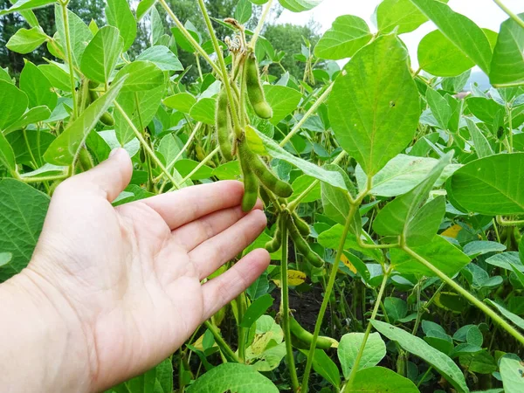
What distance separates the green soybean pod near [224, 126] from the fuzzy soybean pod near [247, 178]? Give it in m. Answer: 0.042 m
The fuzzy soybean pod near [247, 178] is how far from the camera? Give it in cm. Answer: 48.0 cm
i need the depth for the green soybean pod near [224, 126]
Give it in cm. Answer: 48.3 cm
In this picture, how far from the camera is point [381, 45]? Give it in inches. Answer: 13.9 in
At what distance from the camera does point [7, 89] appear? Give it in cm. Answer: 47.7 cm
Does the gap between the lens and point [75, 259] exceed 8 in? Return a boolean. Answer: true
